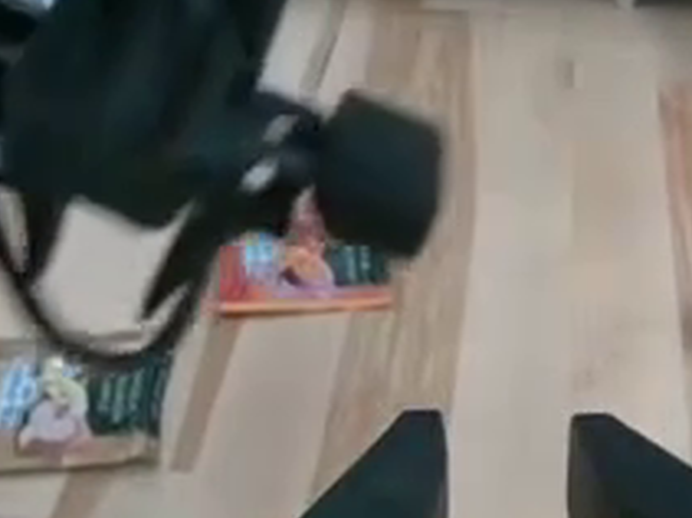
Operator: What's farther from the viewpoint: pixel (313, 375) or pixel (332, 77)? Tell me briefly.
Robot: Pixel (332, 77) is further away.
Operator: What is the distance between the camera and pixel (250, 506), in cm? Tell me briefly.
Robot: Somewhere near 37.0 centimeters.
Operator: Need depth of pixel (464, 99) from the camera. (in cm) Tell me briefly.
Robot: Somewhere near 55.4 centimeters.
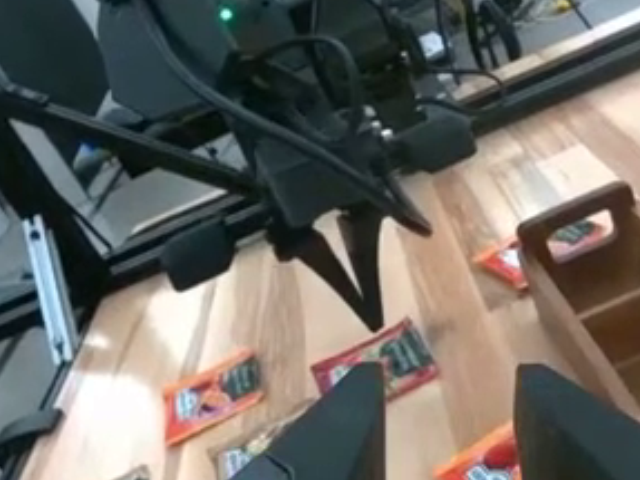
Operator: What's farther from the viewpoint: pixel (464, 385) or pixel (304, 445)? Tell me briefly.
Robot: Pixel (464, 385) is further away.
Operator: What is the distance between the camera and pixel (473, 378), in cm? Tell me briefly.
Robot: Somewhere near 41.2 centimeters.
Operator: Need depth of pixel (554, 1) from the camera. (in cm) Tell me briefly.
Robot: Somewhere near 361.9 centimeters.
